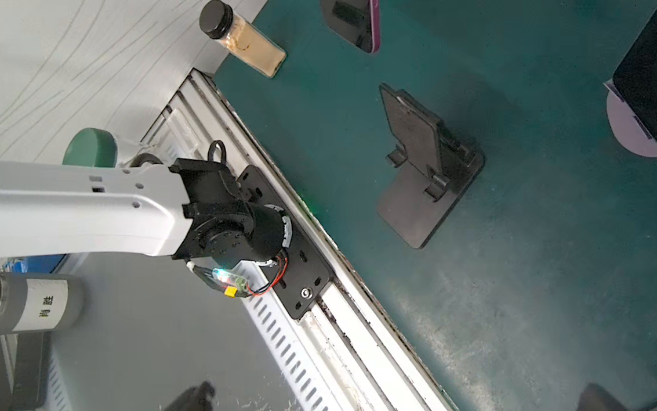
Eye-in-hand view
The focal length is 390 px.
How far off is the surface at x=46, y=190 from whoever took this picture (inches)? About 11.6 inches.
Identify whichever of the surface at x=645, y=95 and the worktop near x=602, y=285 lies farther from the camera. The worktop near x=602, y=285, it's more distant.
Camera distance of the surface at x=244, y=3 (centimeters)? The camera is 63.5 centimeters from the surface at x=244, y=3.
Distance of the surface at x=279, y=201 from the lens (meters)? It's roughly 0.506 meters from the lens.
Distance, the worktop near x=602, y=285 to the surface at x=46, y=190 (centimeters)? Estimated: 42.8 centimeters.
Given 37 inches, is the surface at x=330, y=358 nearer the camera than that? Yes.
